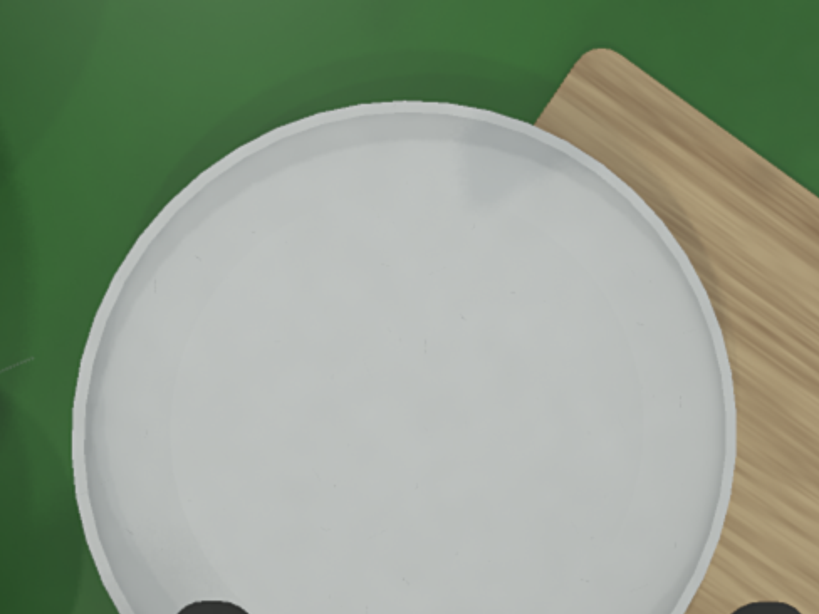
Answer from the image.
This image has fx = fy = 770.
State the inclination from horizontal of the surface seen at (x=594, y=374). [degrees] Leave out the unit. 0
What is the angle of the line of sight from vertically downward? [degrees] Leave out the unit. 5
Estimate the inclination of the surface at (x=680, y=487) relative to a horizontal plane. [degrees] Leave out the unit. 22
